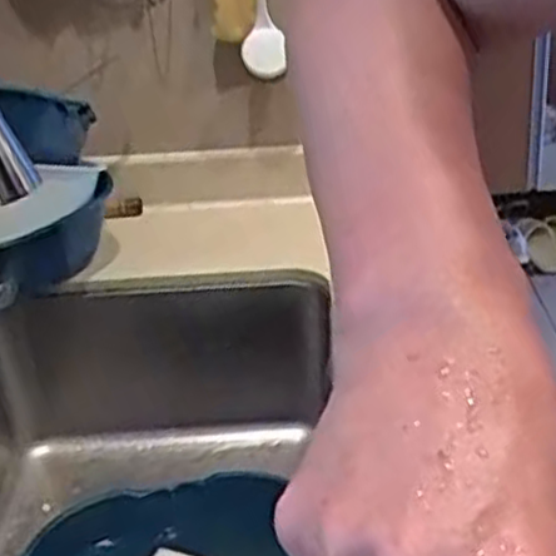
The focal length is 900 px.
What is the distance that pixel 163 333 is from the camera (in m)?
1.021

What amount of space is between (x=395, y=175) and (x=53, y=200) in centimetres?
64.9

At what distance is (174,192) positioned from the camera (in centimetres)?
106.0

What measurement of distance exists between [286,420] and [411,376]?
2.512 ft

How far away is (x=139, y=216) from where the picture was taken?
1047 millimetres

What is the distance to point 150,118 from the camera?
101.7 cm

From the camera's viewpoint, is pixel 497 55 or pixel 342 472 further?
pixel 497 55

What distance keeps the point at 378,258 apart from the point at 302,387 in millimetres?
738

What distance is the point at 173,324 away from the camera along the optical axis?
1.023m

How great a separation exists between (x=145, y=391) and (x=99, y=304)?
6.15 inches

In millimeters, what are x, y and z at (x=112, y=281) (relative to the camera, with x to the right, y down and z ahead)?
(-169, 4, 938)

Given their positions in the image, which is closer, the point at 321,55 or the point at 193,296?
the point at 321,55

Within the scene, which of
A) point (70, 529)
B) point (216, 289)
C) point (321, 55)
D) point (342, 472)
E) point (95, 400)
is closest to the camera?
point (342, 472)

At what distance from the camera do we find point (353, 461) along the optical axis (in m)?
0.223

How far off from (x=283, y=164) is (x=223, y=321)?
23.3cm

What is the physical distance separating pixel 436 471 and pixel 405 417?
0.018 metres

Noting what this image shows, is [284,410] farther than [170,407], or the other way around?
[170,407]

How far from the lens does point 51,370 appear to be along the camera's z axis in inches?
38.13

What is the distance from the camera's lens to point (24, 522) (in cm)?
90.1

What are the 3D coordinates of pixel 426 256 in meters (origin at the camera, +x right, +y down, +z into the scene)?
(0.042, -0.006, 0.251)

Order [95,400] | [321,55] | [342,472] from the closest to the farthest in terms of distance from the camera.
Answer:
[342,472]
[321,55]
[95,400]

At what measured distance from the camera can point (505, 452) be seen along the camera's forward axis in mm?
210

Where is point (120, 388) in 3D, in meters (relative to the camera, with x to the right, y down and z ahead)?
(-0.177, 0.126, 1.036)
